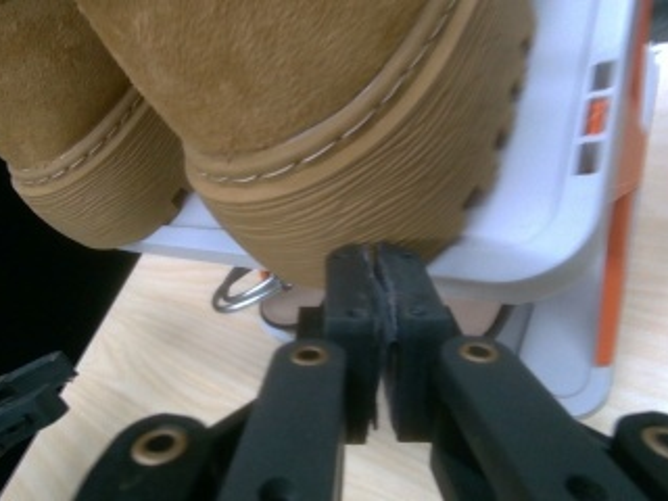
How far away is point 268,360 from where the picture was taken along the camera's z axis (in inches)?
13.90

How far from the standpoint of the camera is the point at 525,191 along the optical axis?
0.120 m

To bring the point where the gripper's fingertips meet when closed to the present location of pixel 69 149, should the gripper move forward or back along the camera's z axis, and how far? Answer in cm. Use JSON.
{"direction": "forward", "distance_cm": 5.5}

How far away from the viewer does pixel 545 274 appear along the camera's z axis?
4.28 inches

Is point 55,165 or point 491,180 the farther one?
point 55,165

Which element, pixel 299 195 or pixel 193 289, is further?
pixel 193 289

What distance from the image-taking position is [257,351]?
14.23 inches

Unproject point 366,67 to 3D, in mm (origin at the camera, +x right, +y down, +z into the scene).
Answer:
(7, -41, 101)

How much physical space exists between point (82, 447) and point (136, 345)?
3.98 inches

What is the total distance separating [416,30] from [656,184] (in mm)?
240

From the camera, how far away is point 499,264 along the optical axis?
11.6 cm

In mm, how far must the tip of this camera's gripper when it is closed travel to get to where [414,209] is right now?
22

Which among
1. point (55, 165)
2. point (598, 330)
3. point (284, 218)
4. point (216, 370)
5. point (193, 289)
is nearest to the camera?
point (284, 218)

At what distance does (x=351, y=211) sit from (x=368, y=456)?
216 mm

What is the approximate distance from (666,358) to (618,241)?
7.8cm

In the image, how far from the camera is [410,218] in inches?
4.49

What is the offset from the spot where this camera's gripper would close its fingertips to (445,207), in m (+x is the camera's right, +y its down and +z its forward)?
(0.023, -0.018, 0.012)

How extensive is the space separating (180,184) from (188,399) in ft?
0.797

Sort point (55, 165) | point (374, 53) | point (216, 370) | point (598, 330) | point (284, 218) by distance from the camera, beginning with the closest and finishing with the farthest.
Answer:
point (374, 53)
point (284, 218)
point (55, 165)
point (598, 330)
point (216, 370)

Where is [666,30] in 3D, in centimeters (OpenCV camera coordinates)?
(22.6, -15.0, 30.9)

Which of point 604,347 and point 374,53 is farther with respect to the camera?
point 604,347

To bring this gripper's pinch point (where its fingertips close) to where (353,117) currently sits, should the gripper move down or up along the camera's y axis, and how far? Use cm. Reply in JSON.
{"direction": "up", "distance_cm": 3.7}

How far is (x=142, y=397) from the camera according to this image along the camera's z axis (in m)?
0.403

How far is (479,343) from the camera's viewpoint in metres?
0.074

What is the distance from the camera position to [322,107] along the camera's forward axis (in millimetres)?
107

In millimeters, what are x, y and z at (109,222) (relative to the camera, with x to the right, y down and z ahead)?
(-93, -12, 187)
